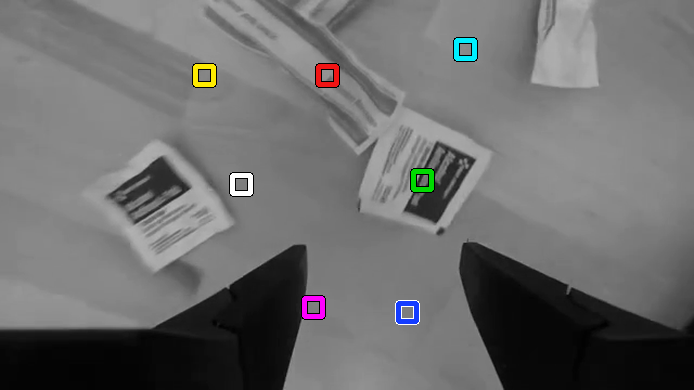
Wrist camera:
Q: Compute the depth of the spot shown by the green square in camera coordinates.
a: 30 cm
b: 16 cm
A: b
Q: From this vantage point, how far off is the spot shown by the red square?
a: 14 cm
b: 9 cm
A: a
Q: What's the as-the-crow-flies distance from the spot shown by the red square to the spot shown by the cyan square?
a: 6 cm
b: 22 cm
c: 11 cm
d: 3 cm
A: a
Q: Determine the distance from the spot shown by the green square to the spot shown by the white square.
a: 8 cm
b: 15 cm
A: a
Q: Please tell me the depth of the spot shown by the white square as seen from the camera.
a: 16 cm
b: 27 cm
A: a
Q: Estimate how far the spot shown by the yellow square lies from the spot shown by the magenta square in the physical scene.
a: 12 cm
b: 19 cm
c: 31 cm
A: a
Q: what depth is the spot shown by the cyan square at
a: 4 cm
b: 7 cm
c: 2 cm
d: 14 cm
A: d
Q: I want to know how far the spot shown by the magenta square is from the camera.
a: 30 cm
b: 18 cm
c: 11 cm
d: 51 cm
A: b
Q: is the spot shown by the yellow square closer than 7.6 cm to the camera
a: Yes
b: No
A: b
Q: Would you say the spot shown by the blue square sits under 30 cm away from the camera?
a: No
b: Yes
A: b
